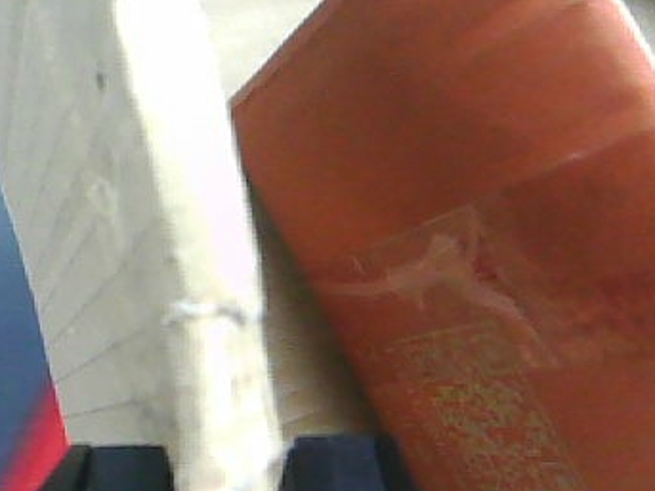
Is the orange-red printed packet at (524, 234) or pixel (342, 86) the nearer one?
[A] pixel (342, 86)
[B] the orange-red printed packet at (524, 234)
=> B
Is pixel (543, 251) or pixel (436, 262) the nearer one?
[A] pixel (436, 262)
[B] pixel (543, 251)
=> B
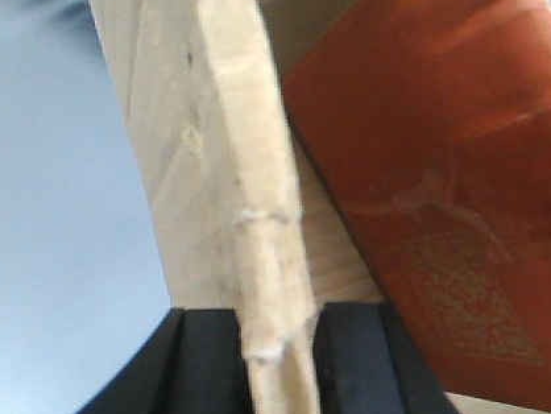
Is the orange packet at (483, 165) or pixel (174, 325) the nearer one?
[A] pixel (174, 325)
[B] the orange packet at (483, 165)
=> A
